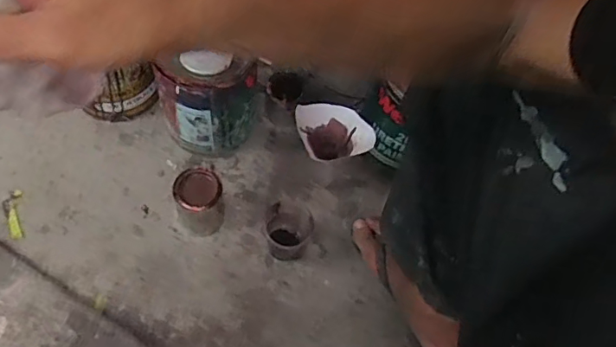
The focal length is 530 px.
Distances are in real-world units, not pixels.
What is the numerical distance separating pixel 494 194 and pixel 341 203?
441 mm

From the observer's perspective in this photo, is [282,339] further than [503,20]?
Yes

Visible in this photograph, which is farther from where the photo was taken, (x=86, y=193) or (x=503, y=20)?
(x=86, y=193)

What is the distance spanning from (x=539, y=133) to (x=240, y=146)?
0.559 m

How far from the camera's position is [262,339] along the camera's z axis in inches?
31.70

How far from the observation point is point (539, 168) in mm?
511

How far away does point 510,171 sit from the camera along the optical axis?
0.527 m

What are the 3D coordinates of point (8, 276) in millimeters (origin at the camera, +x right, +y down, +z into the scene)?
(-464, 159, 804)

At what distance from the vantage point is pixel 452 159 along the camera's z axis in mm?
600

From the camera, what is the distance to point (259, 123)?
99.9 centimetres

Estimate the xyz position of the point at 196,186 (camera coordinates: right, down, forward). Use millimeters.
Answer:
(-171, 20, 804)

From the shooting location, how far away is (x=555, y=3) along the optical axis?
1.157 ft

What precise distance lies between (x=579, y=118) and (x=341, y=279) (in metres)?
0.476

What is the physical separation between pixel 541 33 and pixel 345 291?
590 mm

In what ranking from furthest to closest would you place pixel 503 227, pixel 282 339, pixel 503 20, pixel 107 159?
pixel 107 159 > pixel 282 339 > pixel 503 227 > pixel 503 20

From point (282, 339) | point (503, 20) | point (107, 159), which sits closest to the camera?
point (503, 20)

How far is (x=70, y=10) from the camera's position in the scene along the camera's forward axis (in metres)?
0.259

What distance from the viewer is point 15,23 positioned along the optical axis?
0.247m

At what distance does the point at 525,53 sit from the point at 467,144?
22.3 centimetres

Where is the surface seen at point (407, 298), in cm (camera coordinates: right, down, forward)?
(14.4, 18.2, 77.6)

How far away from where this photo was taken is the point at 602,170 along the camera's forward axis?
48.6 cm

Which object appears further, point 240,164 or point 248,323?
point 240,164

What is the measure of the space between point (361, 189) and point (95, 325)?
50.2 centimetres
